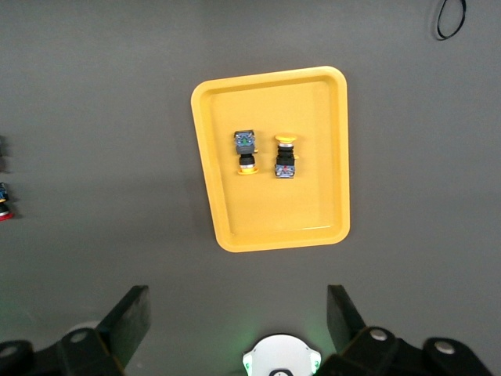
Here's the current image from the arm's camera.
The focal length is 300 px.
the yellow tray at column 266, row 222 width estimate ... 10.5 in
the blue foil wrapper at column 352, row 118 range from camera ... no blue foil wrapper in this image
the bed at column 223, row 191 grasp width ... no bed in view
